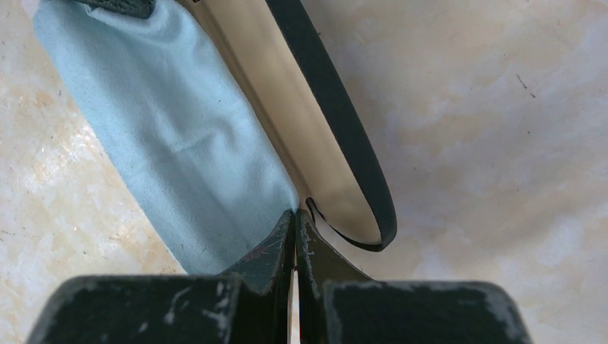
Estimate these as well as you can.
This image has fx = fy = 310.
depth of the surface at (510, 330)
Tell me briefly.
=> In this image, the depth of the surface at (510, 330) is roughly 3.0 centimeters.
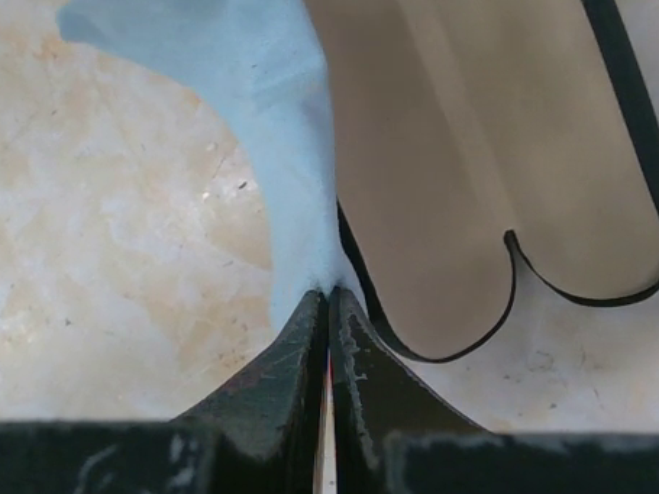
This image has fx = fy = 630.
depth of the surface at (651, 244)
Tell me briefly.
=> In this image, the depth of the surface at (651, 244) is roughly 16.1 centimeters.
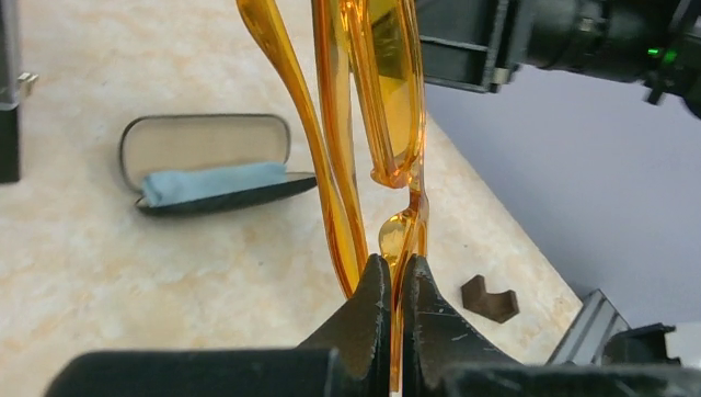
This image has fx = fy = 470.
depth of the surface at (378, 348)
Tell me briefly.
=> In this image, the depth of the surface at (378, 348) is roughly 7.8 centimeters.
